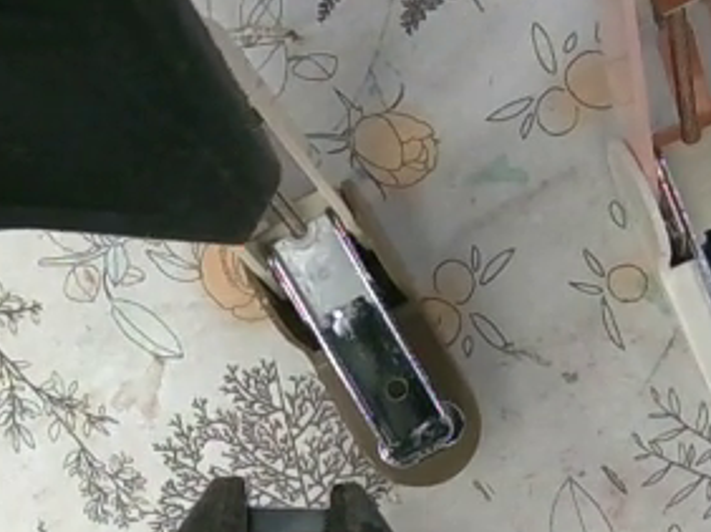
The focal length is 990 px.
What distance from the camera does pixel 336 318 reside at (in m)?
0.20

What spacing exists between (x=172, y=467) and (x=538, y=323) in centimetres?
9.0

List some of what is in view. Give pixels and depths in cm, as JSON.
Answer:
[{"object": "tan stapler", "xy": [366, 354], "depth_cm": 20.3}, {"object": "pink stapler", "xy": [707, 147], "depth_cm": 19.2}]

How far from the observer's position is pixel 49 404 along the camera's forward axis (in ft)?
0.76

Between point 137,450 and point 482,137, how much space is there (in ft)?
0.35

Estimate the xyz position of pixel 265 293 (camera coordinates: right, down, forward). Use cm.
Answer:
(-1.9, 0.6, 20.9)

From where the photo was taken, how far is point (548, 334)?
8.53 inches

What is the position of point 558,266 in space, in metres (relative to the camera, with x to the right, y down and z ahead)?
(0.043, 0.000, 0.217)

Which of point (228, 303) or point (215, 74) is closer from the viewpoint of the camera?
point (215, 74)

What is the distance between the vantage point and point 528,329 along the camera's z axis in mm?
217

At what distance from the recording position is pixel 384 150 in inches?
8.72

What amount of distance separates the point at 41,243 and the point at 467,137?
10.1 centimetres

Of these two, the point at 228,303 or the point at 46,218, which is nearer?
the point at 46,218

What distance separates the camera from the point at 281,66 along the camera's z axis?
0.737 ft

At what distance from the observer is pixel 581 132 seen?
8.51 inches

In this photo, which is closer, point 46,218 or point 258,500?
point 46,218

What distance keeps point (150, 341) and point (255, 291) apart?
1.24 inches

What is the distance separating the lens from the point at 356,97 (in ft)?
0.73
